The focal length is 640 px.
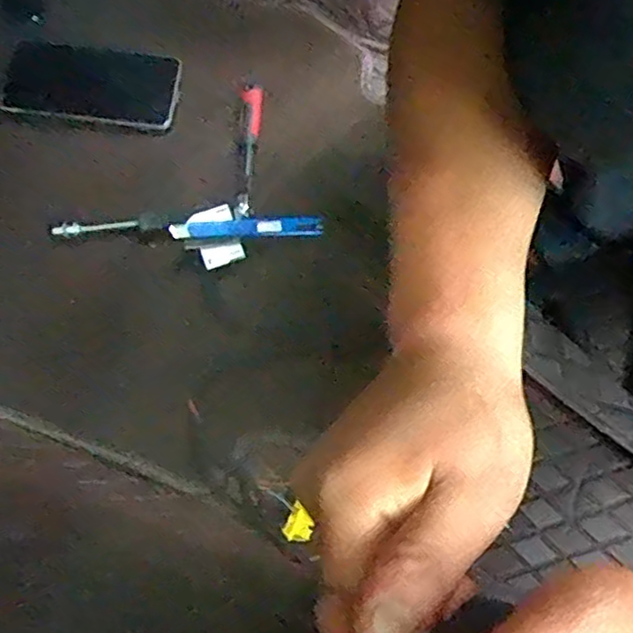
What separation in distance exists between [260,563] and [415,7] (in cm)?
38.4

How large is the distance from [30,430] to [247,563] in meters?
0.210

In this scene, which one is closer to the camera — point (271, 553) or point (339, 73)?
point (271, 553)

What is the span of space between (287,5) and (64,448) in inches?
19.40

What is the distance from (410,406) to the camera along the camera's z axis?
0.732 feet

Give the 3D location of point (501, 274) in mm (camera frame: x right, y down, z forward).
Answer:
(75, -17, 260)

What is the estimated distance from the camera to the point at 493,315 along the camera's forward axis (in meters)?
0.250

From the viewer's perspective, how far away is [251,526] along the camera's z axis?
47.9cm

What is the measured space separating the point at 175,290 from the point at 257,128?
167 mm

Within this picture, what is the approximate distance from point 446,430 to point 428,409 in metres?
0.010

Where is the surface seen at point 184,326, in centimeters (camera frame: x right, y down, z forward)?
(-11.8, 0.9, 57.0)

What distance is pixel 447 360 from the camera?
239 millimetres

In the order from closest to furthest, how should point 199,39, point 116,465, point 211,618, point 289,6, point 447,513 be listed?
point 447,513 < point 211,618 < point 116,465 < point 199,39 < point 289,6

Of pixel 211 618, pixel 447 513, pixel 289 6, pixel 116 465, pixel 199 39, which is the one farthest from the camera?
pixel 289 6

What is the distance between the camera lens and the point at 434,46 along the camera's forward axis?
34.0 centimetres

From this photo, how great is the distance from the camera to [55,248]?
1.873 feet

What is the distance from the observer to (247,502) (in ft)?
1.586

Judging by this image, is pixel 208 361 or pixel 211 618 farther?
pixel 208 361

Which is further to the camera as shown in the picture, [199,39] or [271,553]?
[199,39]

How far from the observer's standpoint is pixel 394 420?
0.720ft

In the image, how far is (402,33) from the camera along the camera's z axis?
1.124ft

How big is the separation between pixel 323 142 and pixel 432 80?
269 mm

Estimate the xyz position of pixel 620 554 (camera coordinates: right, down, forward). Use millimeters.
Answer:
(228, 179, 479)
